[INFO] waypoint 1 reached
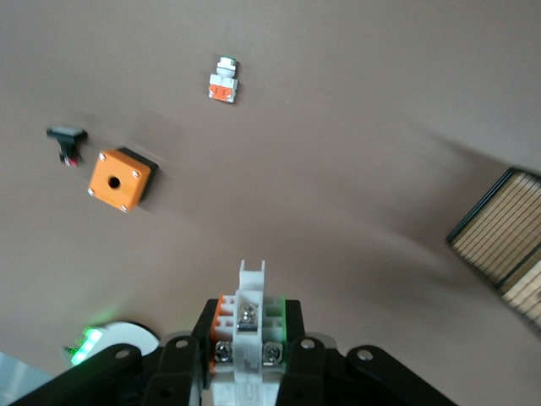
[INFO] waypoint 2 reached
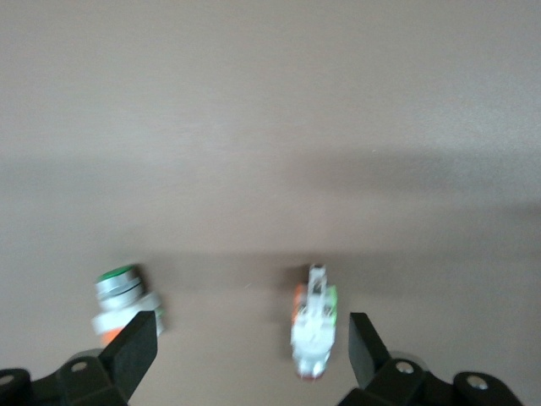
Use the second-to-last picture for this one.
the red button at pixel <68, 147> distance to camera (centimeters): 55.0
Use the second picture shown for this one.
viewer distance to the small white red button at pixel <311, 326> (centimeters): 23.7
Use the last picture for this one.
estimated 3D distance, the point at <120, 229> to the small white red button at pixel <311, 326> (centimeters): 17.4
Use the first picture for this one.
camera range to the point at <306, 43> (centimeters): 48.6
